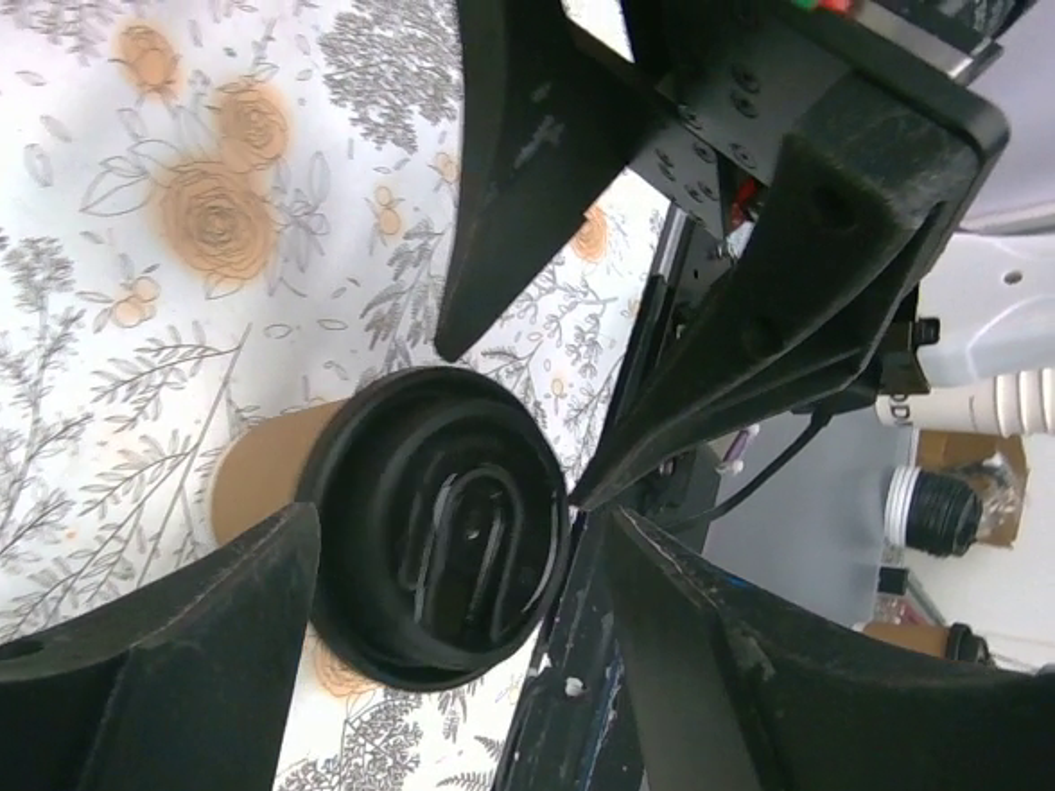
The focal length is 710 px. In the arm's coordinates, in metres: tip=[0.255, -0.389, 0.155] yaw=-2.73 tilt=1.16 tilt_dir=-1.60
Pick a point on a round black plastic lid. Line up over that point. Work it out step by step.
Round black plastic lid: pixel (435, 483)
Spot straight below the gripper: (393, 520)
Error right in the image ≈ 0.012 m
Error up in the image ≈ 0.009 m
Image right, in the arm's axes = (cos(yaw), sin(yaw)) = (cos(-2.73), sin(-2.73)) = (-0.916, -0.400)
Image up, in the arm's axes = (-sin(yaw), cos(yaw)) = (0.400, -0.916)
Move = error right × image right + error up × image up = 0.012 × (-0.916, -0.400) + 0.009 × (0.400, -0.916) = (-0.007, -0.013) m
New position = tip + move = (0.255, -0.389) + (-0.007, -0.013) = (0.248, -0.402) m
Distance to move = √((-0.007)² + (-0.013)²) = 0.015 m
Lined up before the move (within 0.02 m)? 0.015 < 0.02, so yes
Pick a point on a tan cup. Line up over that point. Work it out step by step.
Tan cup: pixel (259, 467)
Spot straight below the gripper: (393, 520)
Error right in the image ≈ -0.002 m
Error up in the image ≈ 0.015 m
Image right, in the arm's axes = (cos(yaw), sin(yaw)) = (cos(-2.73), sin(-2.73)) = (-0.916, -0.400)
Image up, in the arm's axes = (-sin(yaw), cos(yaw)) = (0.400, -0.916)
Move = error right × image right + error up × image up = -0.002 × (-0.916, -0.400) + 0.015 × (0.400, -0.916) = (0.008, -0.013) m
New position = tip + move = (0.255, -0.389) + (0.008, -0.013) = (0.263, -0.402) m
Distance to move = √(0.008² + (-0.013)²) = 0.015 m
Lined up before the move (within 0.02 m)? 0.015 < 0.02, so yes
